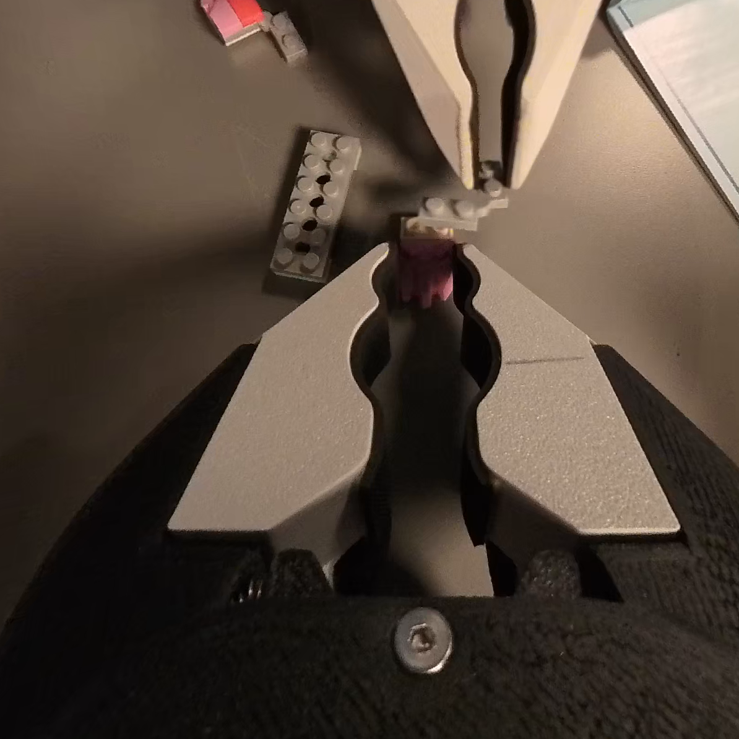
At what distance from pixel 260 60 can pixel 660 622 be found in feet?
0.623

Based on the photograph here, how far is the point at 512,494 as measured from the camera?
0.070 metres

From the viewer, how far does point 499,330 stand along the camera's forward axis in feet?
0.315

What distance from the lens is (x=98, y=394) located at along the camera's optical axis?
6.12 inches

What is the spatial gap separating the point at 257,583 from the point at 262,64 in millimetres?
168

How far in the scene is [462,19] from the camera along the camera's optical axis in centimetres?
16.1

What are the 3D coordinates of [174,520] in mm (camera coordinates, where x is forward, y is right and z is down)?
(73, -25, 19)

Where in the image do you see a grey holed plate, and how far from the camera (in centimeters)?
(316, 208), 15.1 centimeters

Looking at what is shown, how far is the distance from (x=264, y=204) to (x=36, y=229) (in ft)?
0.234

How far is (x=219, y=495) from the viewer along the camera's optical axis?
0.247 ft

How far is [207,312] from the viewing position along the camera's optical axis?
0.511 ft

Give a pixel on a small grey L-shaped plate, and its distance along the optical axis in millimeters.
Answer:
[467,205], 136 millimeters

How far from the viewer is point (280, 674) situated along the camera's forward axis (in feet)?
0.178

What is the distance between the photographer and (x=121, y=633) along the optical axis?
0.063 meters

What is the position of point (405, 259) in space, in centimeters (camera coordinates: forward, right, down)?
(14.4, 1.2, -3.4)
